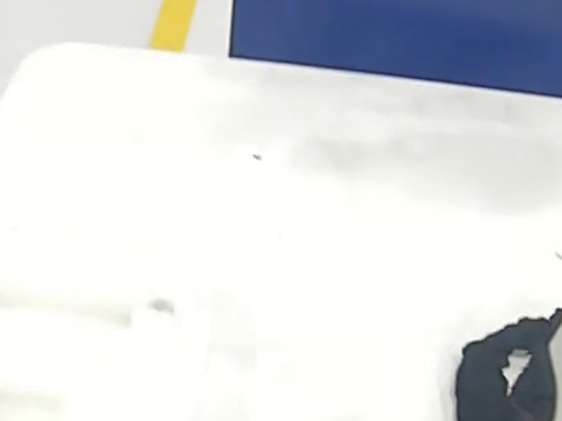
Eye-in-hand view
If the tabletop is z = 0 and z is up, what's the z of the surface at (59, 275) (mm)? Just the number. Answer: 32
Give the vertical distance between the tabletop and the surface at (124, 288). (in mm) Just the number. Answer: 32
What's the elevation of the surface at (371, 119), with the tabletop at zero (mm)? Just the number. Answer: 0
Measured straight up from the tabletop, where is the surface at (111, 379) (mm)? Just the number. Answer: 32
